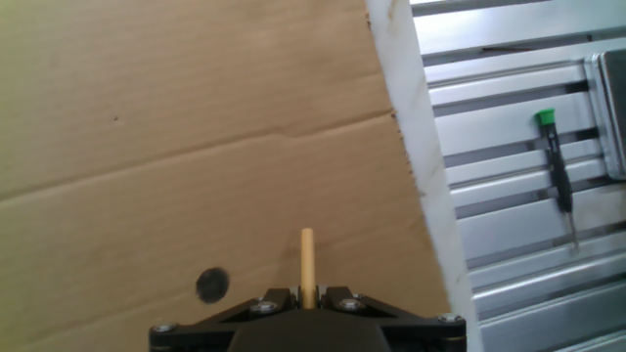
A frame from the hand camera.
[request] Given 80 centimeters, is pixel x=492, y=194 nearer the camera than that? (yes/no)
[reply] yes
[request] Given 21 centimeters, is pixel x=463, y=256 nearer the camera than that? (yes/no)
[reply] no
[request] Given 10 centimeters, is the brown cardboard sheet at x=147, y=147 nearer the camera than that? (yes/no)
[reply] no
[request] Given 20 centimeters, is pixel x=596, y=99 nearer the camera than that? (yes/no)
[reply] no
[request] Given 20 centimeters, is pixel x=461, y=231 nearer the camera than that? (yes/no)
[reply] no
